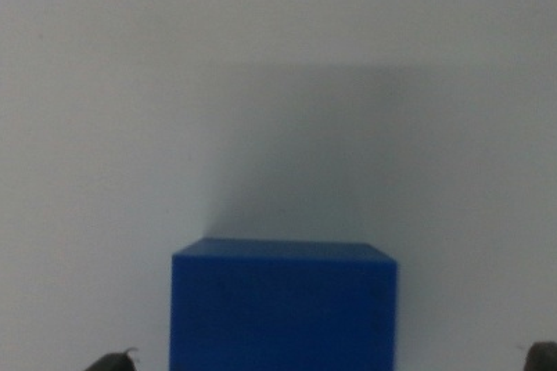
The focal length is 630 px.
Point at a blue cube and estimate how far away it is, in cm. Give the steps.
Position in the image: (283, 360)
Edges: (169, 360), (393, 367)
Size in the image = √((393 - 169)² + (367 - 360)²) = 224 px
Actual size ≈ 5.3 cm
Depth = focal length · actual size / size in the image = 630 · 5.3 / 224 = 14.9 cm
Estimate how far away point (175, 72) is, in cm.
18.1
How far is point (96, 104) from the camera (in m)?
0.181
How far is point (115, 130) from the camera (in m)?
0.182
